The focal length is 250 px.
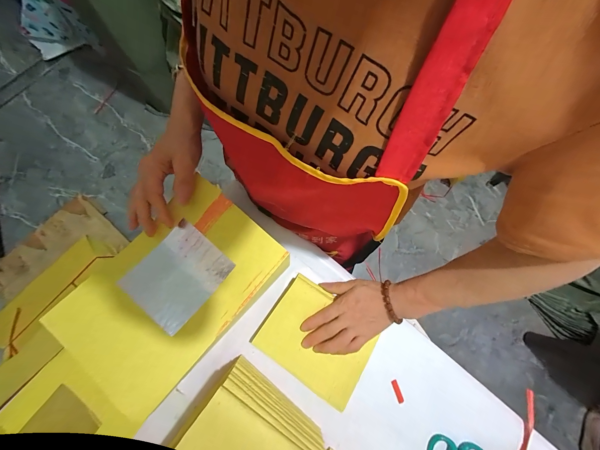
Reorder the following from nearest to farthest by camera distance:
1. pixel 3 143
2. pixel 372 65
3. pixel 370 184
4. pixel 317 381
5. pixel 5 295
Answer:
pixel 372 65 → pixel 370 184 → pixel 317 381 → pixel 5 295 → pixel 3 143

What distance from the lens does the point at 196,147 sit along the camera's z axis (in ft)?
1.016

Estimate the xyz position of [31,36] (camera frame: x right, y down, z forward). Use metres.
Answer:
(-1.660, -1.166, 1.572)

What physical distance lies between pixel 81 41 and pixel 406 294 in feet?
7.193

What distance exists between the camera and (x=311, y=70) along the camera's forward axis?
15.5 centimetres

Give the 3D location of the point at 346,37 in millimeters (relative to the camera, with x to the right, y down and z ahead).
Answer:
(25, -101, 136)

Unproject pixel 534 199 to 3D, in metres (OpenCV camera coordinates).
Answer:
(0.173, -0.019, 0.188)

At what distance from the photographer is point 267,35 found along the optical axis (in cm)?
15.3

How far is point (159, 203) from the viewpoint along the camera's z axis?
29.3 cm

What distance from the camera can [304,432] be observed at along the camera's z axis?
32.9 centimetres

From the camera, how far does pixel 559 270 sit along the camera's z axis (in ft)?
0.811

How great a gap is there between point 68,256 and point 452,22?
1.405 metres

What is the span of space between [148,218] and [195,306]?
117 millimetres

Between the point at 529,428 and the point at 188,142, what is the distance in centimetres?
62.4

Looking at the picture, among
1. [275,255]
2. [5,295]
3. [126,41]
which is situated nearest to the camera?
[275,255]

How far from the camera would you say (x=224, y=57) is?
17.5 centimetres

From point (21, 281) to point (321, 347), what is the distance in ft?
5.042

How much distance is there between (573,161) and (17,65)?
2.536 metres

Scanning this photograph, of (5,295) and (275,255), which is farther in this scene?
(5,295)

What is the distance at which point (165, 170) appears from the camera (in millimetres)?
290

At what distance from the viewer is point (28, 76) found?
156.0cm

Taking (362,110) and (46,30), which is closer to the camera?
(362,110)

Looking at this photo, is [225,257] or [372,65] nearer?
[372,65]
